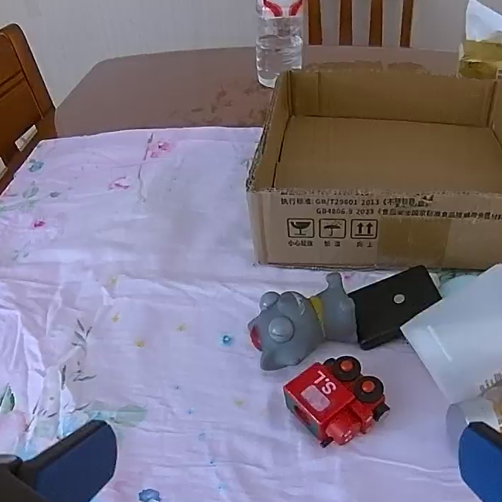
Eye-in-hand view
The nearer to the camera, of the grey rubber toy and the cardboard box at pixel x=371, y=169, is the grey rubber toy.
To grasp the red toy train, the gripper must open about 4.8 cm.
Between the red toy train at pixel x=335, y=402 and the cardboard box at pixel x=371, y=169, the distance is 27.3 cm.
